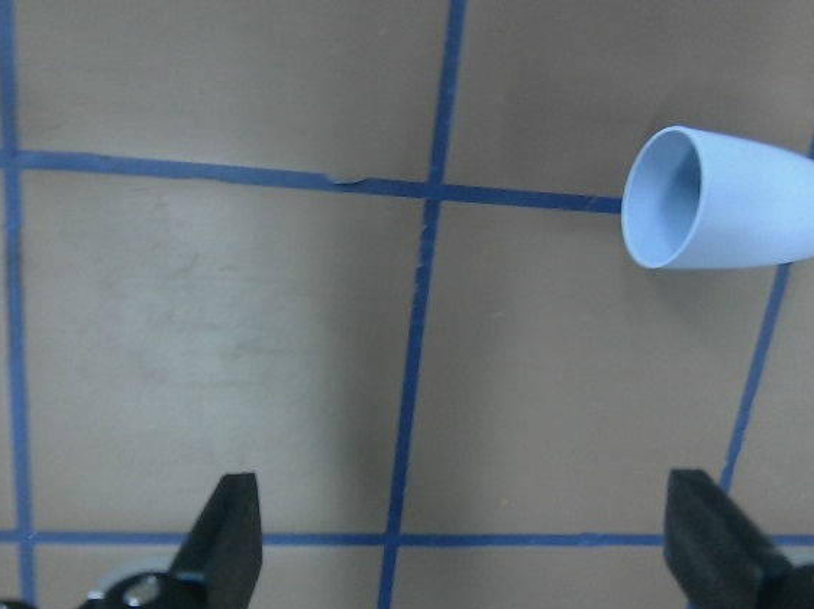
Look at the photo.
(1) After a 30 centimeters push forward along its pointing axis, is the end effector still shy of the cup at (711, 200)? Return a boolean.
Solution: False
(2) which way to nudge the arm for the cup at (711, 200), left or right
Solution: Right.
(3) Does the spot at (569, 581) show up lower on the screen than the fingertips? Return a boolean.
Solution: True.
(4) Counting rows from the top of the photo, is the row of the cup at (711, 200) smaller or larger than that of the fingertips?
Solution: Smaller.
